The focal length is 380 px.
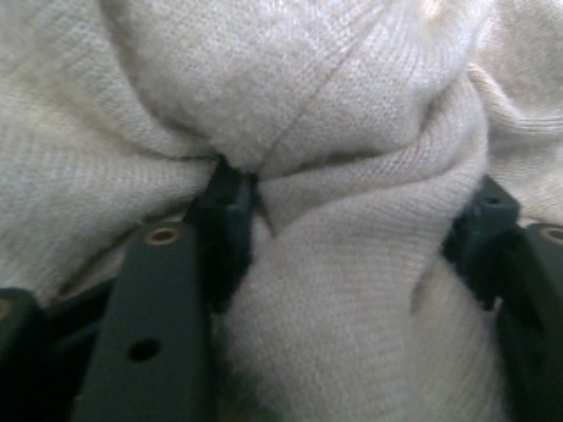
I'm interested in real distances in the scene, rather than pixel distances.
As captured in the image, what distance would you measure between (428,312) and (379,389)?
0.080 feet

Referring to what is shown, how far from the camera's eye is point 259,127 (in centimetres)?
8.7

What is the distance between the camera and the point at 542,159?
112mm

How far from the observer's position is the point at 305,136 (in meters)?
0.086

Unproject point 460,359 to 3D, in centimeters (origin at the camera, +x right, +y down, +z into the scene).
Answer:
(3.8, 3.2, 7.8)

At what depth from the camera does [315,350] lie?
2.86 inches

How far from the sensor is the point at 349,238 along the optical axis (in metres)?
0.082

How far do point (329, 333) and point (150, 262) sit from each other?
0.036 m

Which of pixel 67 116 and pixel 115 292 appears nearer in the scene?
pixel 115 292

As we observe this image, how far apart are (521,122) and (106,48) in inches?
4.32

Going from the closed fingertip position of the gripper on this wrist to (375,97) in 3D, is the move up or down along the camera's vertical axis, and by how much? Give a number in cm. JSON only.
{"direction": "up", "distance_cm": 3.1}

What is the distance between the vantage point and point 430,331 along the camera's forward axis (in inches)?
3.22

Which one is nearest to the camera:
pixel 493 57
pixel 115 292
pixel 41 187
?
pixel 115 292

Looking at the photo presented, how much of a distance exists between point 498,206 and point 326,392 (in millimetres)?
54

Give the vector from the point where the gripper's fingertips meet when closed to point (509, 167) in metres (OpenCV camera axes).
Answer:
(0.051, -0.020, 0.002)

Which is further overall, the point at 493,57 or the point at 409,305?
the point at 493,57

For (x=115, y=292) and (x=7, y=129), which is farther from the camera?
(x=7, y=129)

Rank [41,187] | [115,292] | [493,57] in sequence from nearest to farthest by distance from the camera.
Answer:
1. [115,292]
2. [41,187]
3. [493,57]

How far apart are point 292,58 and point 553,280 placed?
6.6cm

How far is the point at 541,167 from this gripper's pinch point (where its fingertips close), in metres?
0.065

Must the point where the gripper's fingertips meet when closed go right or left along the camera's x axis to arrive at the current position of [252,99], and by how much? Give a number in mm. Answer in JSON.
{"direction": "left", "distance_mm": 26}

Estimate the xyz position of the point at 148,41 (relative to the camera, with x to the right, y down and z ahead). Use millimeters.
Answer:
(-29, -37, 86)

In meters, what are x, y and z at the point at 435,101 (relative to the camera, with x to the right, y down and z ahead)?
(0.038, -0.027, 0.091)

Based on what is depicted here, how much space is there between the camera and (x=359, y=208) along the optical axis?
0.270ft

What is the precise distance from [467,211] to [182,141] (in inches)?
2.78

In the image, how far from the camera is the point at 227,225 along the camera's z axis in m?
0.085

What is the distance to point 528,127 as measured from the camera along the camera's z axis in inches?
4.11
